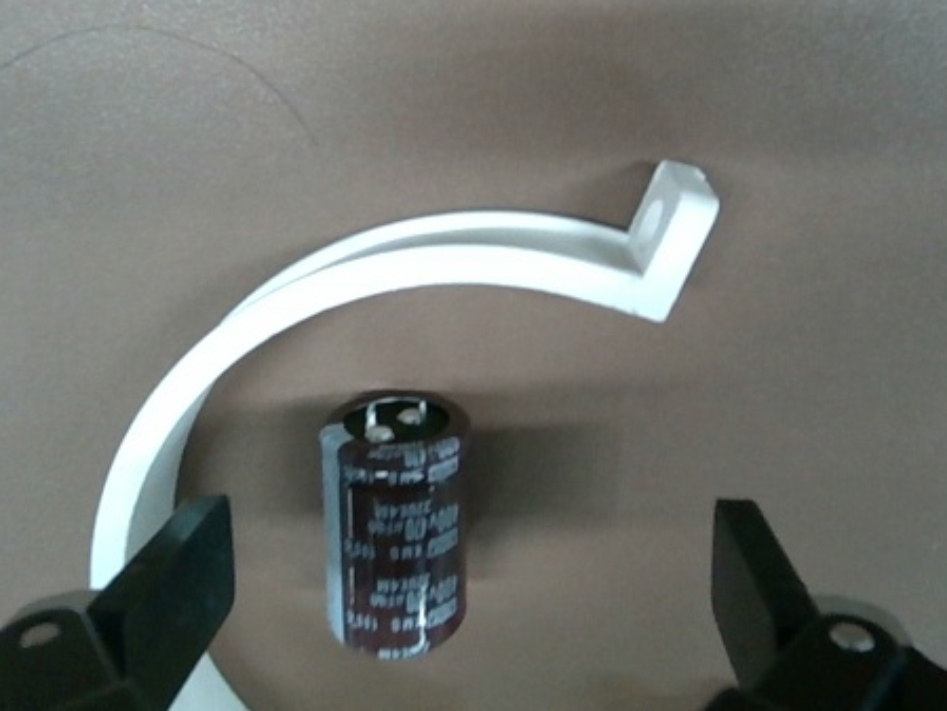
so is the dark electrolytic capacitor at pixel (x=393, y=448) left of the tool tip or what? yes
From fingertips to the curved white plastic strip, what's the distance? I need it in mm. 65mm
